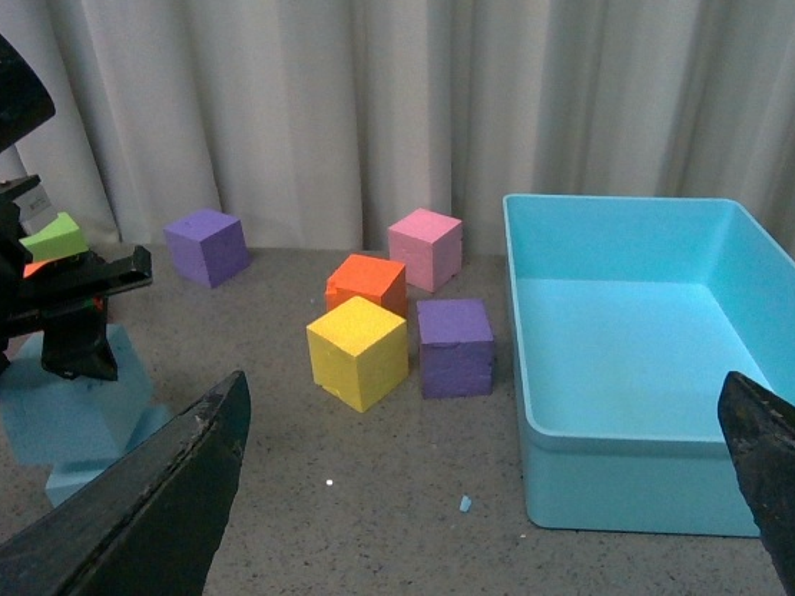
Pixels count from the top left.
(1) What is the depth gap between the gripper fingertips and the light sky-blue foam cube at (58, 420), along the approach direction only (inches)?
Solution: 5.8
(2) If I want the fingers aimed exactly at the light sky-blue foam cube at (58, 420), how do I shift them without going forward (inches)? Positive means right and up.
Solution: (-8.3, -6.4)
